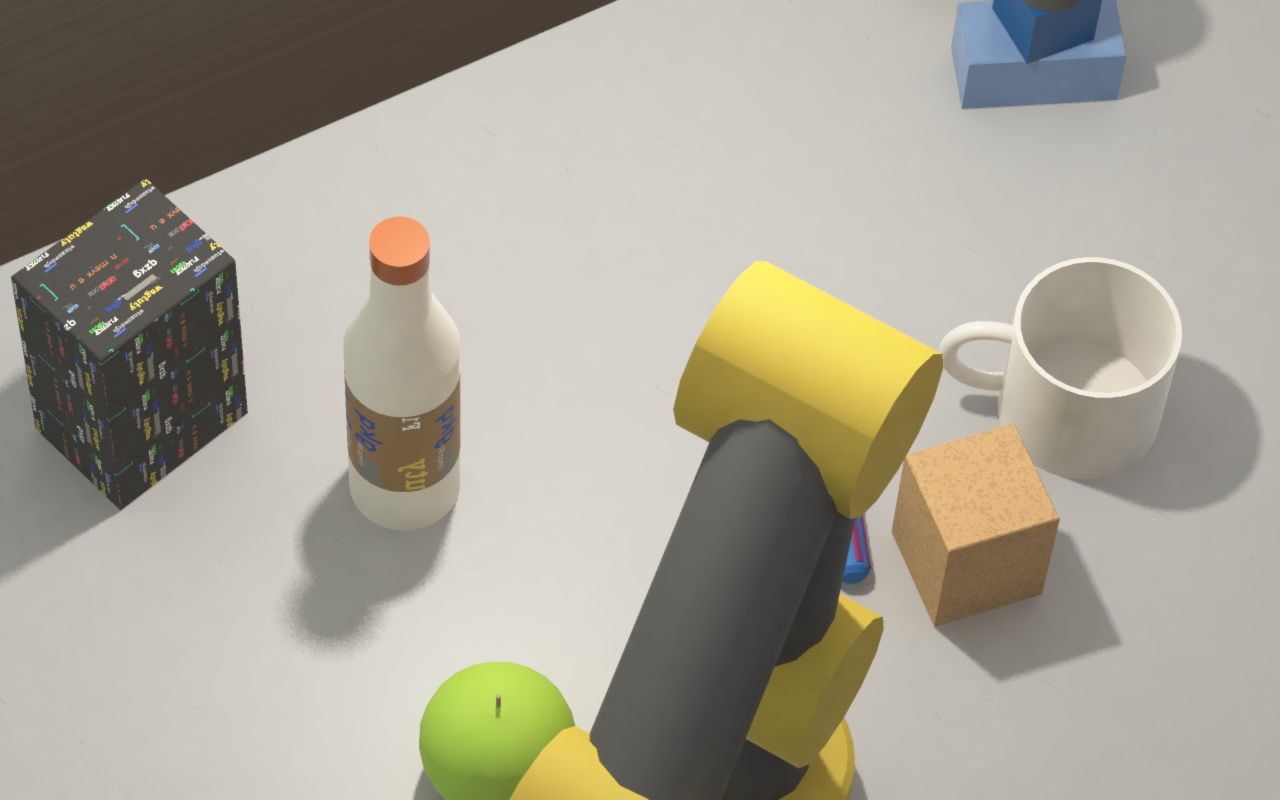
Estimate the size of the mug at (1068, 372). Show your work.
Physical span ≈ 10.8 cm
Edge pixels: (1015, 423), (1160, 286)
Span in pixels = √((1160 − 1015)² + (423 − 286)²) = 199 px
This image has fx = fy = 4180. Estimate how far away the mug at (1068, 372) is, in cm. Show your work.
Distance from the camera = focal length × physical span / span in pixels = 4180 × 10.8 / 199 = 226.9 cm
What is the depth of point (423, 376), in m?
2.125
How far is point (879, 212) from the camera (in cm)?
236.8
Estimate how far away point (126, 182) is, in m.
2.878
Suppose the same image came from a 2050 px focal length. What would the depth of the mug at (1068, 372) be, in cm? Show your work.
Distance from the camera = focal length × physical span / span in pixels = 2050 × 10.8 / 199 = 111.3 cm
